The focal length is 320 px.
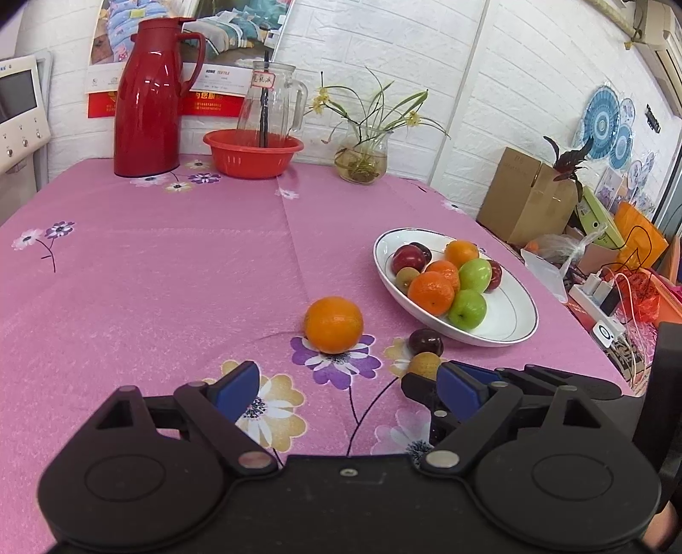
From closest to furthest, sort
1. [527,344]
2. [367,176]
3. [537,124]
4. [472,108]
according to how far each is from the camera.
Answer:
1. [527,344]
2. [367,176]
3. [472,108]
4. [537,124]

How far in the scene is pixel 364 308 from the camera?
300 mm

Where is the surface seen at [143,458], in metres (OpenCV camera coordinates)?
(-0.045, 0.036, 0.051)

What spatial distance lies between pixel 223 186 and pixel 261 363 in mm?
355

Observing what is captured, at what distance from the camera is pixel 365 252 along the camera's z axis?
1.272ft

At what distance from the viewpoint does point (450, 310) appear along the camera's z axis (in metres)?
0.290

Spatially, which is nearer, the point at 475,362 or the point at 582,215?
the point at 475,362

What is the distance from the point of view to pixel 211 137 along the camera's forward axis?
485 millimetres

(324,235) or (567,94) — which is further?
(567,94)

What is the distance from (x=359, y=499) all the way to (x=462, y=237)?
1.723 feet

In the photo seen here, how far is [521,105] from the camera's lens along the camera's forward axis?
0.686 m

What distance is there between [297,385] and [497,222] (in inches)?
31.79

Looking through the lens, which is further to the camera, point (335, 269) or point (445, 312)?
point (335, 269)

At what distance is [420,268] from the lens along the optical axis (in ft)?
1.089

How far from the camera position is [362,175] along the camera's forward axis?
23.66 inches

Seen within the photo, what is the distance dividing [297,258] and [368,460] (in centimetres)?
29.6

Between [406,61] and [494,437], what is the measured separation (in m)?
0.744

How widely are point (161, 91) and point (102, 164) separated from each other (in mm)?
211

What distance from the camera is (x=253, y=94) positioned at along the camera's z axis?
44.2 centimetres

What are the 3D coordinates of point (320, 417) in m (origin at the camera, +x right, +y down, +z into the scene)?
(-0.019, 0.083, 0.198)

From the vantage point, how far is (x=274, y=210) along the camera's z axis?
0.424 metres

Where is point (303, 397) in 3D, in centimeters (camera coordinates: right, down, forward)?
(-3.1, 7.2, 20.7)

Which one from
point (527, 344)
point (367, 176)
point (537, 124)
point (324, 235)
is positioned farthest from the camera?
point (537, 124)
